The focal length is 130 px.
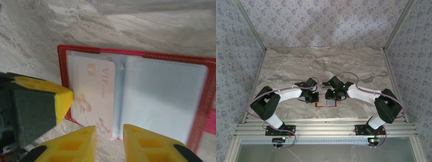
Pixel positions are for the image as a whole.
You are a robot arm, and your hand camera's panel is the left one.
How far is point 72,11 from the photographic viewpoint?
0.467 ft

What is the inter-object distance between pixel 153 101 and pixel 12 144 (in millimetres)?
135

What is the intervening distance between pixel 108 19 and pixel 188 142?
0.137 m

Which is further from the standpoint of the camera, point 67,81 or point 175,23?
point 67,81

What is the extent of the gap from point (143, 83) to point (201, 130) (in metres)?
0.063

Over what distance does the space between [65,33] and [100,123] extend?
0.115 metres

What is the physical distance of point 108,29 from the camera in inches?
5.09

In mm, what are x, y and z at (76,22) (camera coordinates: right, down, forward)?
(-36, -65, 144)

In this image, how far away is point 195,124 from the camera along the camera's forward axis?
11.3cm

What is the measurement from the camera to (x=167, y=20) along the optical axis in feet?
0.343

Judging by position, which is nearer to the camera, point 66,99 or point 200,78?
point 200,78

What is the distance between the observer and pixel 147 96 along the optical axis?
0.122 meters

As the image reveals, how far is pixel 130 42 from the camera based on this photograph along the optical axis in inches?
4.84

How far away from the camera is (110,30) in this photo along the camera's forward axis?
0.129 meters

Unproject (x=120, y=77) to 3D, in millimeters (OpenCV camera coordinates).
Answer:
(12, -3, 130)

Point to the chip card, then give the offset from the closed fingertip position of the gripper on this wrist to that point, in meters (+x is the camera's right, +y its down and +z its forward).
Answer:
[95,91], offset (-0.016, -0.024, 0.053)

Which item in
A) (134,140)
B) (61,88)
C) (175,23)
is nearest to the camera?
(134,140)

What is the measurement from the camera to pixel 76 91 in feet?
0.527
